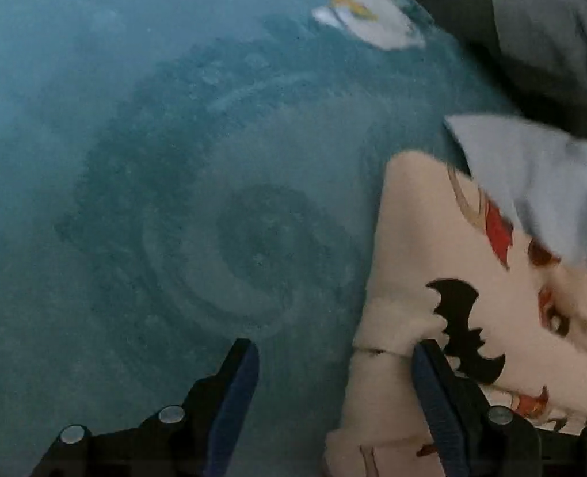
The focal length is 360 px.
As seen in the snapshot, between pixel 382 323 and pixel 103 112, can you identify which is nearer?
pixel 382 323

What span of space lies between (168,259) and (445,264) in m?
0.109

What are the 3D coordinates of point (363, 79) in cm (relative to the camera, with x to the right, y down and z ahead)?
(3.8, -9.1, 18.5)

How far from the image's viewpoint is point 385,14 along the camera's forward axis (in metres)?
0.203

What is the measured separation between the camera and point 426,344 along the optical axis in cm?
10.4

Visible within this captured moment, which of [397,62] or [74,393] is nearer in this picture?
[74,393]

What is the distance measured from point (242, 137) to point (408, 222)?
84 mm

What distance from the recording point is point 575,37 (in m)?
0.130

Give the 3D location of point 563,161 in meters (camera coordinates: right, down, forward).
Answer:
(0.168, -0.051, 0.172)

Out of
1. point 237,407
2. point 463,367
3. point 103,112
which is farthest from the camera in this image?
point 103,112

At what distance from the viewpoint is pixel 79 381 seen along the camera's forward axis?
0.390ft

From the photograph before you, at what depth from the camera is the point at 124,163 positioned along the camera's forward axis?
0.142 metres

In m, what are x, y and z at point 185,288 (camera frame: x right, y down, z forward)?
(-0.044, 0.020, 0.140)

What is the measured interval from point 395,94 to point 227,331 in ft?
0.516

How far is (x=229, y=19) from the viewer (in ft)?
0.557

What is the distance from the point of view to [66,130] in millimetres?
136

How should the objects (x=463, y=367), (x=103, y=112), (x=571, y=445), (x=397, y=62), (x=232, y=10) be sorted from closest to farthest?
(x=571, y=445) < (x=463, y=367) < (x=103, y=112) < (x=232, y=10) < (x=397, y=62)

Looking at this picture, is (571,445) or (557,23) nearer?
(571,445)

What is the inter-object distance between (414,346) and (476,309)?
1.18 inches

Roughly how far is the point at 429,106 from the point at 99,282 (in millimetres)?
201

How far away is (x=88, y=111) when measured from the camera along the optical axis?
140 mm

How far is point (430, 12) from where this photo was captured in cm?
21.2

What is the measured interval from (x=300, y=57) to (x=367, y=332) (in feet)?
0.479
